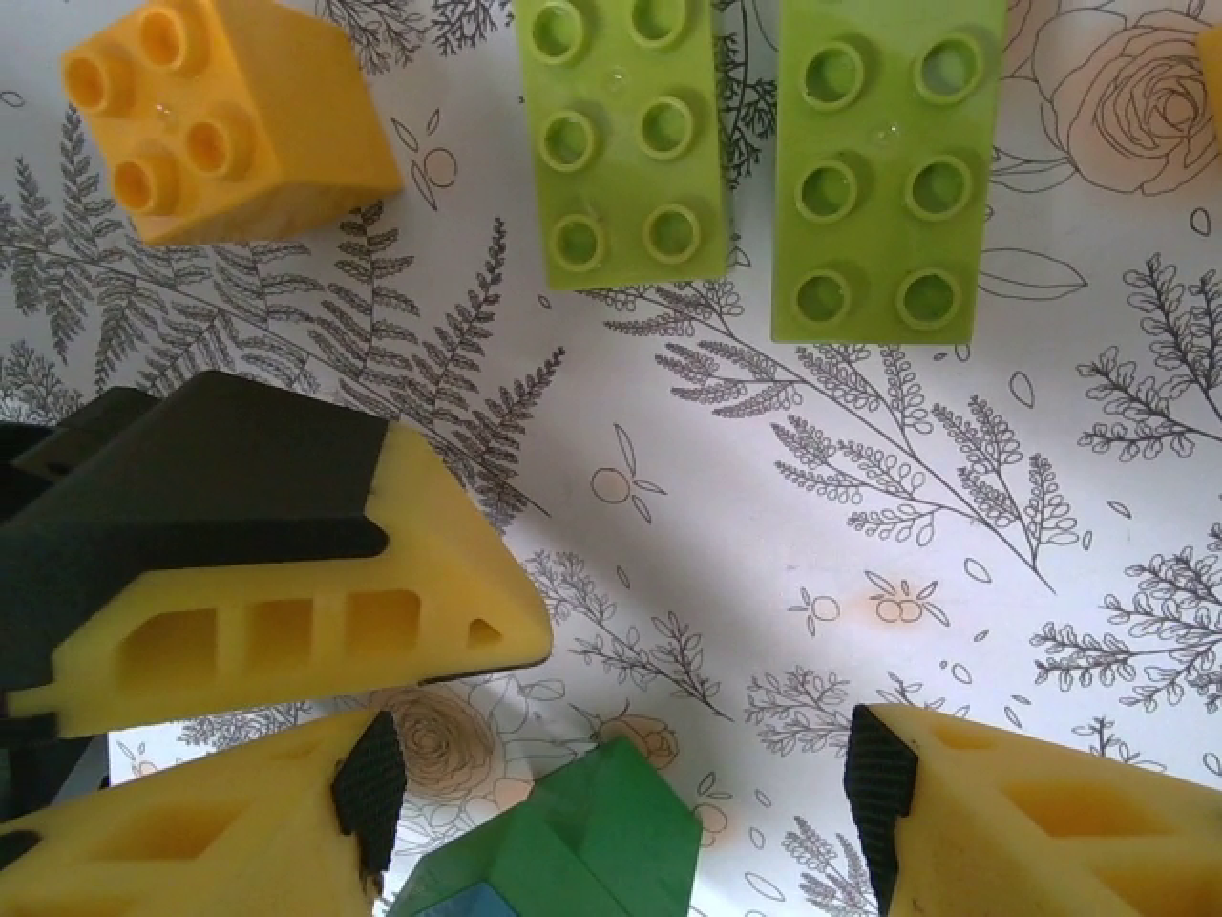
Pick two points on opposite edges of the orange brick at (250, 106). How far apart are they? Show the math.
True size ≈ 4.9 cm
Edges: (108, 165), (357, 63)
Apparent size = √((357 − 108)² + (165 − 63)²) = 269 px
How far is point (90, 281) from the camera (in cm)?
17.7
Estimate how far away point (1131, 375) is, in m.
0.130
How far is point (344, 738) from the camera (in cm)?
8.1
